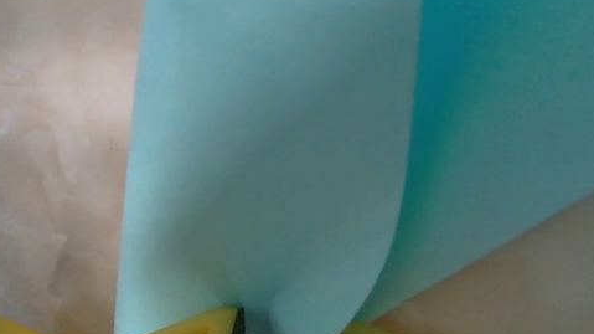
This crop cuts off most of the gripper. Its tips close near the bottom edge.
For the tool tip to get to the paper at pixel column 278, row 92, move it 0.1 cm right, 4.7 cm up and 0.3 cm forward.
